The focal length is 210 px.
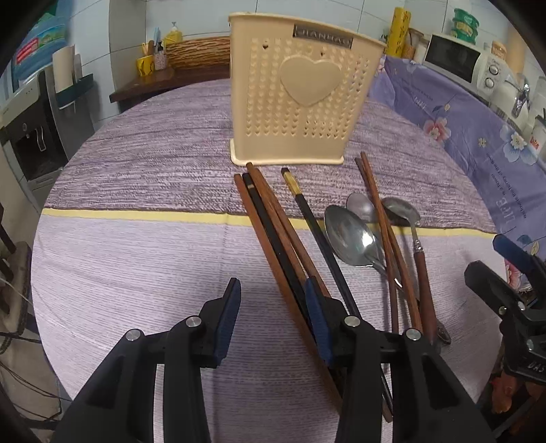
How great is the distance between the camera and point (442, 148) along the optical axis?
36.0 cm

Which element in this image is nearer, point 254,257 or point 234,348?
point 234,348

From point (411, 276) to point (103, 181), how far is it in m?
0.336

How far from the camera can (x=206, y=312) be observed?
8.3cm

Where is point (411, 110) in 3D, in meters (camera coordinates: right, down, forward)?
(0.616, -0.530, 0.671)

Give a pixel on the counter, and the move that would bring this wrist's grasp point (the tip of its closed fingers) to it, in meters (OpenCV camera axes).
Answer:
[137,266], offset (-0.102, -0.007, 0.001)

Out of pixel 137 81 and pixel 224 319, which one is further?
pixel 137 81

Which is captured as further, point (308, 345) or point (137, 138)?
point (137, 138)

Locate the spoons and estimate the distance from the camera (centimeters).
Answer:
(351, 239), 14.8 centimeters

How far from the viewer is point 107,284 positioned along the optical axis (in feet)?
0.386

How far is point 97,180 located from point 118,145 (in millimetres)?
82

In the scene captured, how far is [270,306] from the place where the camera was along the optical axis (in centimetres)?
12.8

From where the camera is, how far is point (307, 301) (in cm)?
10.3

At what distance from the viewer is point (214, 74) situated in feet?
1.814

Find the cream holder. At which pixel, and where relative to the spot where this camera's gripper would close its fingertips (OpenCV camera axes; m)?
(300, 99), offset (0.024, -0.150, 0.030)

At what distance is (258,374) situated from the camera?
0.329 feet

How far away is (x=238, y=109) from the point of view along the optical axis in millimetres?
162

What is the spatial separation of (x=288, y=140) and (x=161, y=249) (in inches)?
6.12

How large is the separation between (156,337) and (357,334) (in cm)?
8.0

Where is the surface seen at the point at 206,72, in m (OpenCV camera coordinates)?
(-0.240, -0.562, 0.566)
